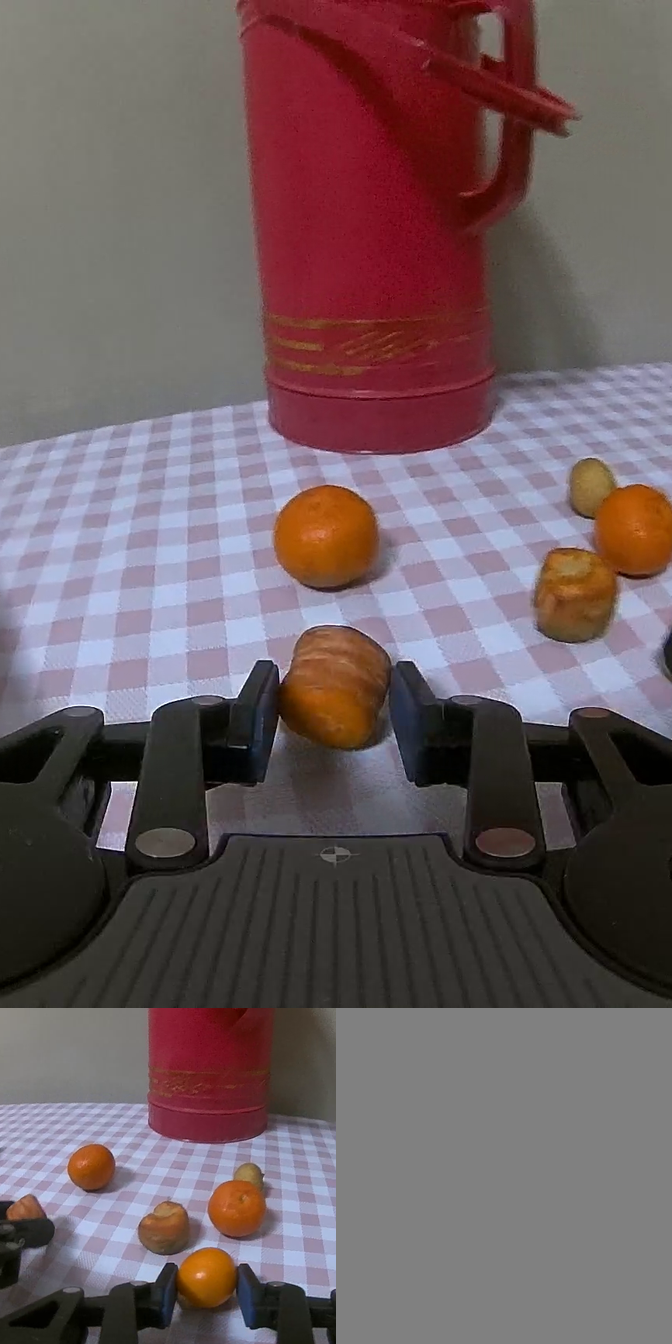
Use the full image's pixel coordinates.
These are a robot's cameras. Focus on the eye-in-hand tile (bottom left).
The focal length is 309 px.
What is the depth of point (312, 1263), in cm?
19.1
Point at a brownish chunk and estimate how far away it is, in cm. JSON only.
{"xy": [164, 1233], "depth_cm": 18.6}
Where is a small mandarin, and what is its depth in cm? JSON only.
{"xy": [207, 1283], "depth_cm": 12.8}
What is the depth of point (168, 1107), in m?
0.33
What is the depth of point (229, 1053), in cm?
28.3
